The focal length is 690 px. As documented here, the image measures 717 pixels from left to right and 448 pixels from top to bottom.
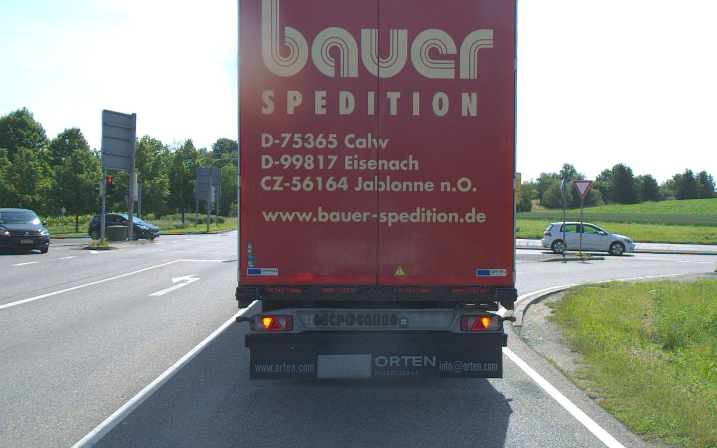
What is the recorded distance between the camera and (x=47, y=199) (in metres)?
72.7

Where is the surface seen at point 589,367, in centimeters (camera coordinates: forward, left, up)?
(765, -257, -152)

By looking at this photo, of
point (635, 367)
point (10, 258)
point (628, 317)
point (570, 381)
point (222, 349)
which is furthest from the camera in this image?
point (10, 258)

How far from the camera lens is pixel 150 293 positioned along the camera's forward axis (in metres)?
13.9

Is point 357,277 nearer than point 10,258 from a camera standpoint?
Yes

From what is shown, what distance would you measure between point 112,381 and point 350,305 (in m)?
2.93

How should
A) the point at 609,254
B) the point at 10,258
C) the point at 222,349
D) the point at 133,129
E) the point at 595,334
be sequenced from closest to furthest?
the point at 222,349, the point at 595,334, the point at 10,258, the point at 609,254, the point at 133,129

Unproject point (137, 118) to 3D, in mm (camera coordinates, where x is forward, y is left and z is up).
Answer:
(36422, 11486, 5245)

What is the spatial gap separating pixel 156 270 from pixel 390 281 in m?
14.4

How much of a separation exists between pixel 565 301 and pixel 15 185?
71648 millimetres

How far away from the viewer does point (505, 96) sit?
628 centimetres

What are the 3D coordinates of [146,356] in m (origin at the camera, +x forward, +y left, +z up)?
(7.70, 2.33, -1.39)

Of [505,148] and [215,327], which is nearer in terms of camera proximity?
[505,148]

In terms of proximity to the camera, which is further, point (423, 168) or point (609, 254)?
point (609, 254)

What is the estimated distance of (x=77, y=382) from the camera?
256 inches

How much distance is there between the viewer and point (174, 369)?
278 inches

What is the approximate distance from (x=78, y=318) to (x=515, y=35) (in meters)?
7.62

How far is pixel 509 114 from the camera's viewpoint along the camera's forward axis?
6.17 metres

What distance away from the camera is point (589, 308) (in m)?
12.9

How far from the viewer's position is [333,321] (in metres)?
6.48

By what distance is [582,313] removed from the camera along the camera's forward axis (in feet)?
39.0

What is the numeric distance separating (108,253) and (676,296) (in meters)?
20.8

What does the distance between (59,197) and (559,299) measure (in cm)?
6874
